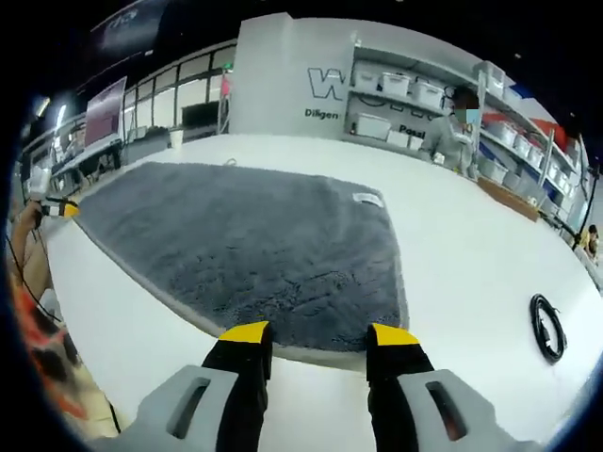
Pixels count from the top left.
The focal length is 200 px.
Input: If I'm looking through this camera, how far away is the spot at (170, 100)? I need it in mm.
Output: 2846 mm
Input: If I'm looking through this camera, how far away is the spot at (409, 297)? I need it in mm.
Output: 160 mm
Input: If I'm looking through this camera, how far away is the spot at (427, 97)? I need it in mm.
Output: 1443 mm
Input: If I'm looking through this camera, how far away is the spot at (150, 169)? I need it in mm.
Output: 417 mm
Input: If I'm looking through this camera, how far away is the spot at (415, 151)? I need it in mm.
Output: 1915 mm
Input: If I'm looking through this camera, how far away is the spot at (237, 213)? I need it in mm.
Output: 242 mm
